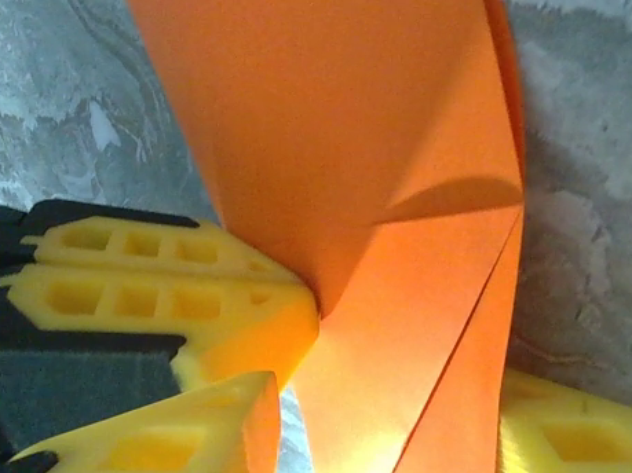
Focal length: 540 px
Prompt: left/right distance from the fingertips to the orange sheet at pixel (314, 3)
Roughly is fine.
Response: Left by 1 centimetre.

Prompt: How far forward must the end effector still travel before its fingertips come level with the orange sheet at pixel (314, 3)? Roughly is fine.
Response: 4 centimetres.

Prompt: In the gripper's frame of reference, is the orange sheet at pixel (314, 3) up or down from the jaws' axis, and how much? Roughly is fine.
Response: Up by 6 centimetres.

